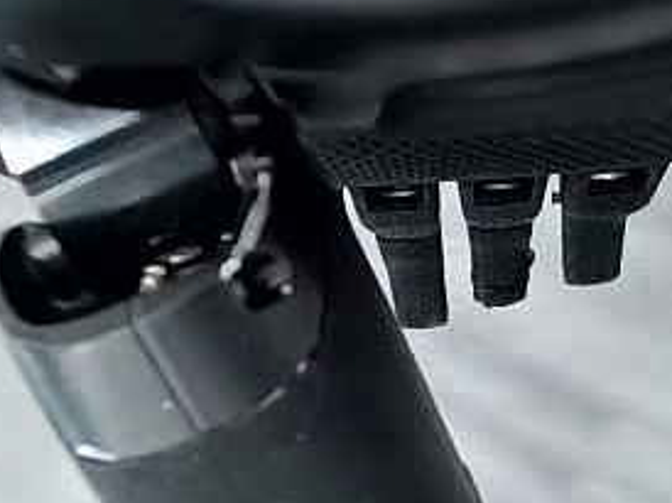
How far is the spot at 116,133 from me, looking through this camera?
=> 6.4 centimetres or so.
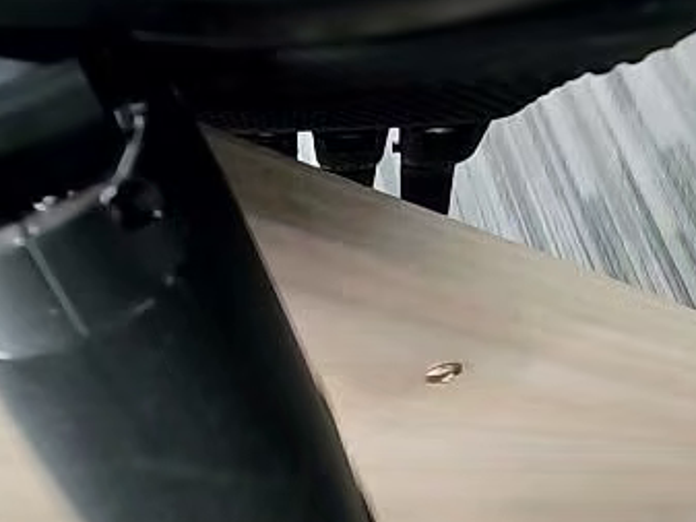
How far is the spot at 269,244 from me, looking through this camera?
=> 10.2 centimetres or so.
